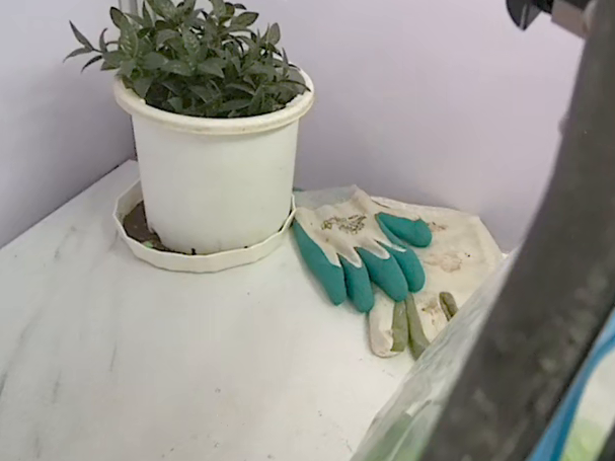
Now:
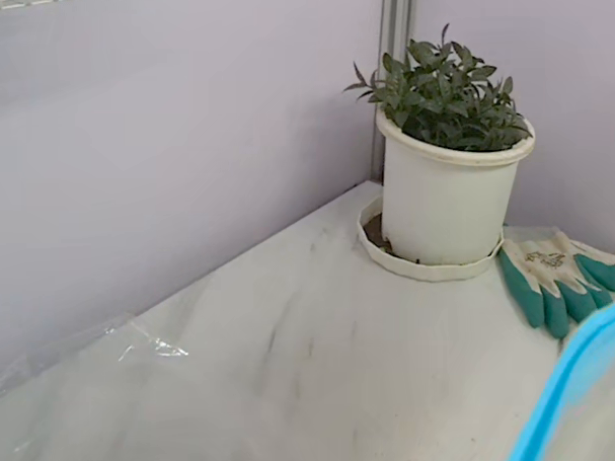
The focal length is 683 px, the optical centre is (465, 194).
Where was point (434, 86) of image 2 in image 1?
[179, 44]
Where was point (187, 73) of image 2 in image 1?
out of view
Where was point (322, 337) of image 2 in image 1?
[71, 369]
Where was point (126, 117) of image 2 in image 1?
out of view
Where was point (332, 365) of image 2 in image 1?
[85, 402]
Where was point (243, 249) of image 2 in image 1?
out of view
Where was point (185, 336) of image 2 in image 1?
out of view
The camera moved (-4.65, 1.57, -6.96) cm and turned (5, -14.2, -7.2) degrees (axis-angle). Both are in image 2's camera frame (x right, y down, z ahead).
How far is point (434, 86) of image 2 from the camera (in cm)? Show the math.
Match in image 1: (179, 44)
Lens distortion: small, but non-square pixels can throw off triangulation
Depth ≈ 67.1 cm
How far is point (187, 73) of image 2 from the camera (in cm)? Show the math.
Match in image 1: out of view, so can't triangulate
Depth ≈ 61.2 cm
